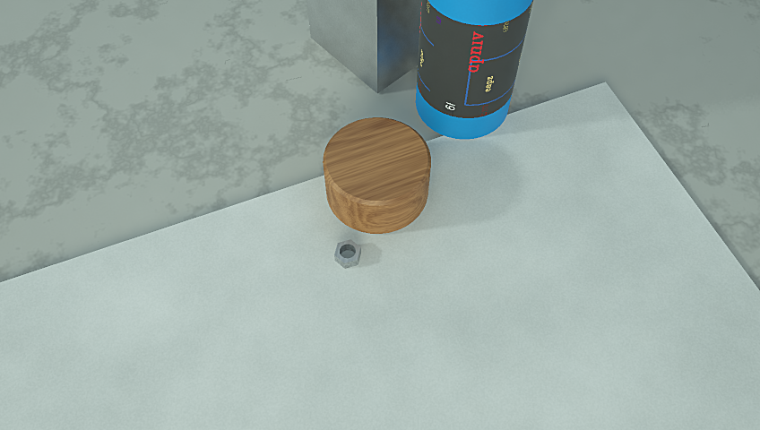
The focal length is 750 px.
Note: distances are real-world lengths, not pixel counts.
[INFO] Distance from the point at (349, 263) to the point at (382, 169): 40 mm
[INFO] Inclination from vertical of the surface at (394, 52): 0°
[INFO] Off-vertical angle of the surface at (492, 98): 0°
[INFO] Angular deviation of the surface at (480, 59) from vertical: 0°
